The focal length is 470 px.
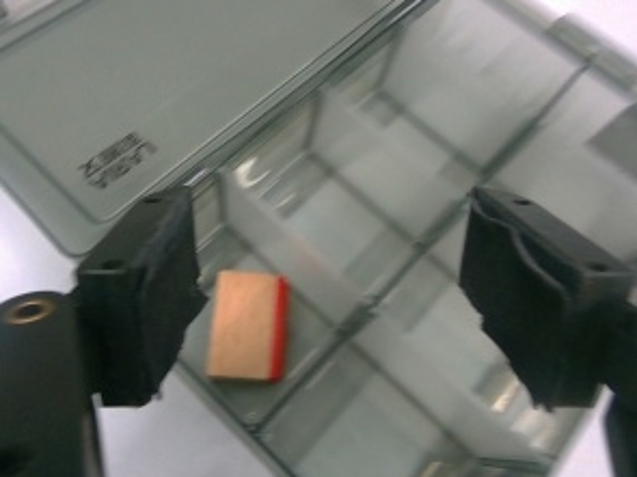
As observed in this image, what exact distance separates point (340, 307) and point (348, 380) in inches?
1.24

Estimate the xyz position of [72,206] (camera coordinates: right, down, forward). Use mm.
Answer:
(-87, -11, 161)

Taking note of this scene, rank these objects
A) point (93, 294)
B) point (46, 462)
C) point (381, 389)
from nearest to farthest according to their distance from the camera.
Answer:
1. point (46, 462)
2. point (93, 294)
3. point (381, 389)

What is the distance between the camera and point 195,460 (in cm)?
14.8

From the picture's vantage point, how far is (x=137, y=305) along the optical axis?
7.1 cm

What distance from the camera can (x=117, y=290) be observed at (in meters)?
0.070

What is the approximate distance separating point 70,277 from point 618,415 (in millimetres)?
164

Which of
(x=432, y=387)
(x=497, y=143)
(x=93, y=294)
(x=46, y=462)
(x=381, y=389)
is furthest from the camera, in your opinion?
(x=497, y=143)

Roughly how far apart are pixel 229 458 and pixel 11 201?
0.411 ft

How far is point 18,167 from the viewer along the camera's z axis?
6.63 inches

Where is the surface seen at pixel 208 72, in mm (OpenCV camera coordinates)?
(-49, -73, 203)

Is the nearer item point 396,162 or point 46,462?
point 46,462

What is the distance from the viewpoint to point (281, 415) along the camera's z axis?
0.513 ft

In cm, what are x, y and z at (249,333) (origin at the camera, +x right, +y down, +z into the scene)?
(-2.2, 3.1, 15.0)

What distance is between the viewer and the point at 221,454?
0.491ft

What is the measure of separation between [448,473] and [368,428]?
3.0 centimetres

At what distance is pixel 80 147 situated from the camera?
175 millimetres

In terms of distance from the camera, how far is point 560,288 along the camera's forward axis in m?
0.076

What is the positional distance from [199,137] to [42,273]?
0.077 meters

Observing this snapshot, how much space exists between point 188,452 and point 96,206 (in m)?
0.090

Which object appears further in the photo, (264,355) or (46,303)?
(264,355)

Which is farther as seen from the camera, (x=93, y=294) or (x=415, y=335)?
(x=415, y=335)

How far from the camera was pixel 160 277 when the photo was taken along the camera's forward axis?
80mm
